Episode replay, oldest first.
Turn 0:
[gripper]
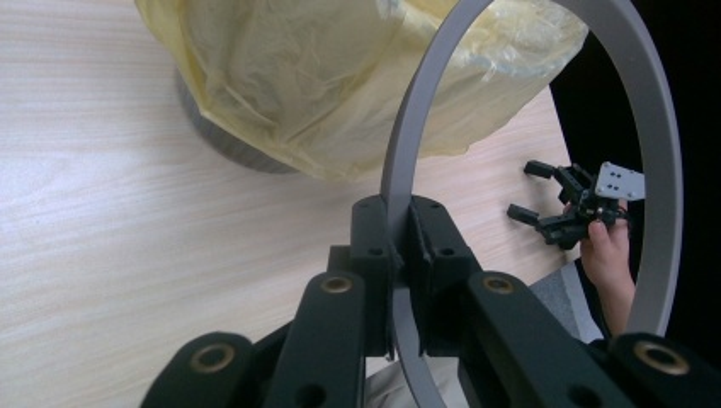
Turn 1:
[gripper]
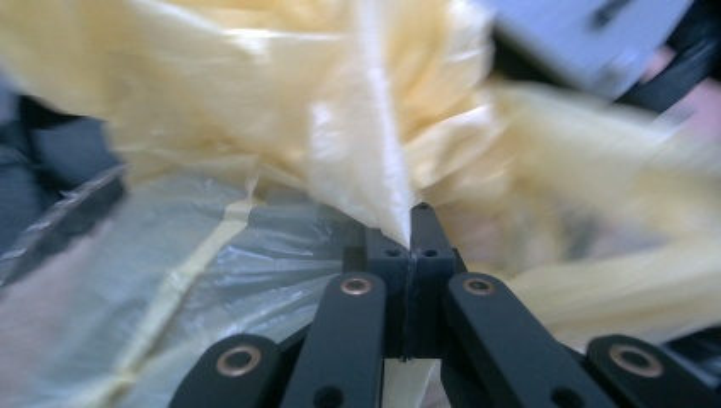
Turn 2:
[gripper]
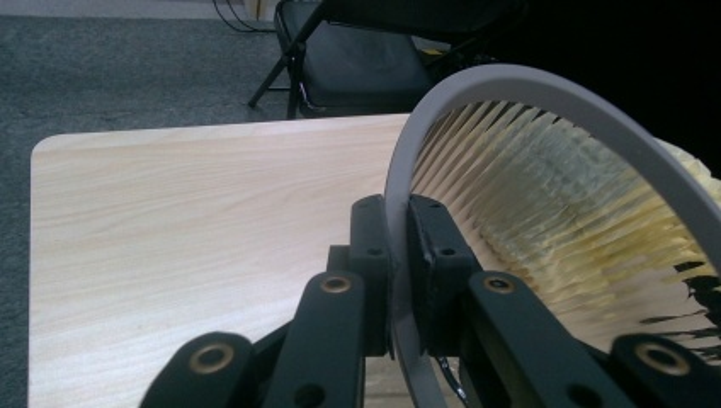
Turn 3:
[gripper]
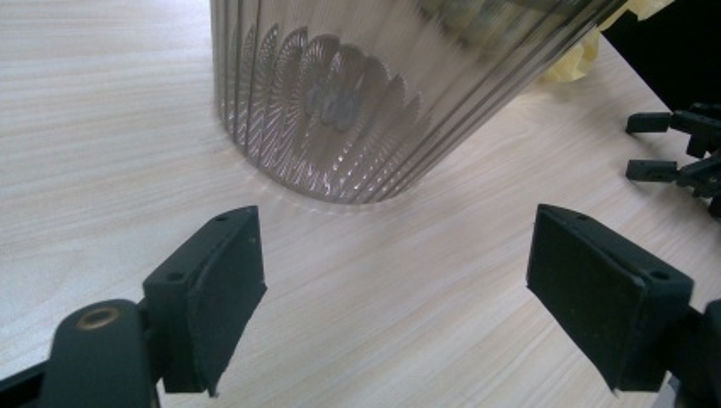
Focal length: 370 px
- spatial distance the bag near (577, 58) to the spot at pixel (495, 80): 31.0 cm.
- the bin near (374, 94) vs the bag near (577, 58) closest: The bin.
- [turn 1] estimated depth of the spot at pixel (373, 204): 9.5 cm.
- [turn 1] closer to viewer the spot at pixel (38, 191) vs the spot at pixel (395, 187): The spot at pixel (395, 187).
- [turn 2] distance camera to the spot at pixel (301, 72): 84.8 cm.
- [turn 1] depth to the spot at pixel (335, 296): 6.9 cm.
